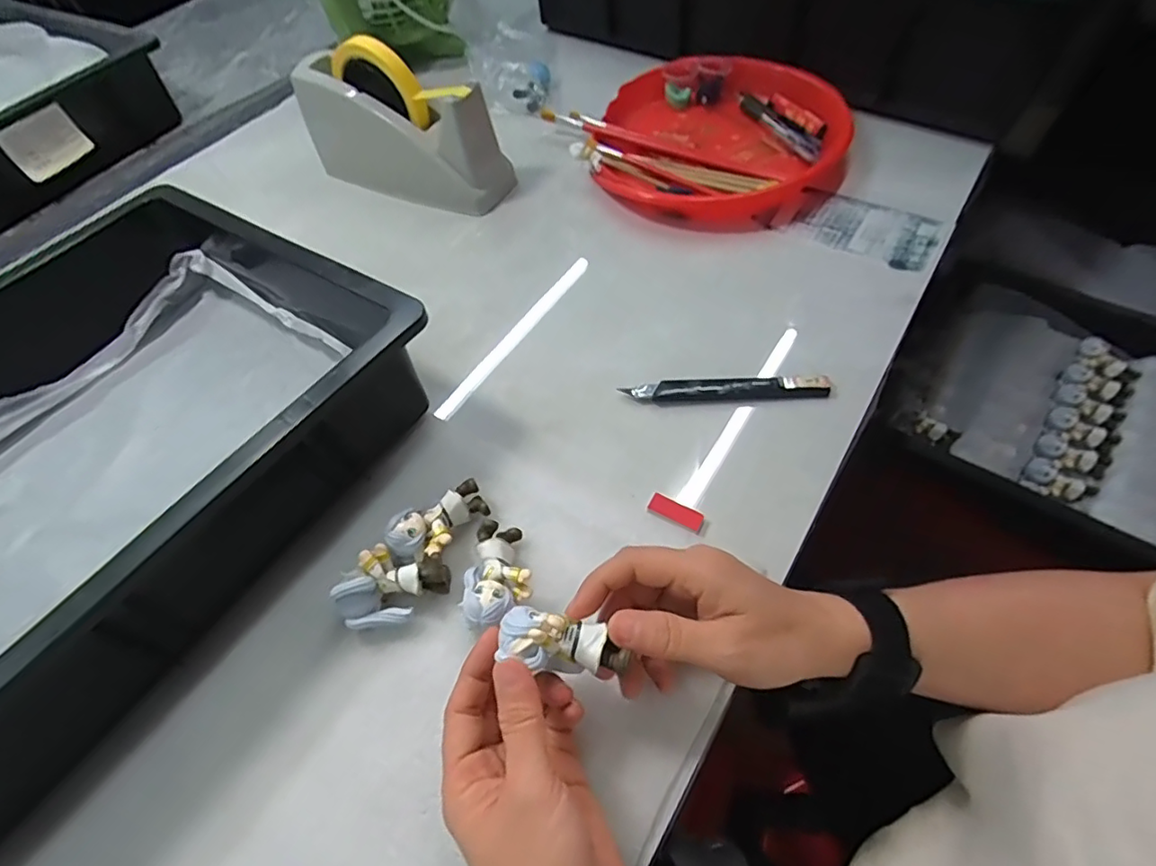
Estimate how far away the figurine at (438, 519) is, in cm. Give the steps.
Edges: (388, 550), (485, 500)
Physical size ≈ 6.7 cm
Size in pixels = sqrt((485 - 388)^2 + (550 - 500)^2) = 109 px
Focal length ≈ 570 px
Depth = focal length * physical size / size in pixels = 570 * 6.7 / 109 = 35.0 cm
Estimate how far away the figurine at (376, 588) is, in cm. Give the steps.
Edges: (330, 589), (449, 589)
Physical size ≈ 6.9 cm
Size in pixels = 449 - 330 = 119 px
Depth = focal length * physical size / size in pixels = 570 * 6.9 / 119 = 33.1 cm
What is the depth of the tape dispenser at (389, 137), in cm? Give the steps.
Edges: (290, 78), (516, 181)
Physical size ≈ 24.1 cm
Size in pixels = sqrt((516 - 290)^2 + (181 - 78)^2) = 248 px
Depth = focal length * physical size / size in pixels = 570 * 24.1 / 248 = 55.4 cm
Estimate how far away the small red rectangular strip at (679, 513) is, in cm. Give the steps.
Edges: (649, 500), (703, 525)
Physical size ≈ 3.7 cm
Size in pixels = sqrt((703 - 649)^2 + (525 - 500)^2) = 60 px
Depth = focal length * physical size / size in pixels = 570 * 3.7 / 60 = 35.1 cm
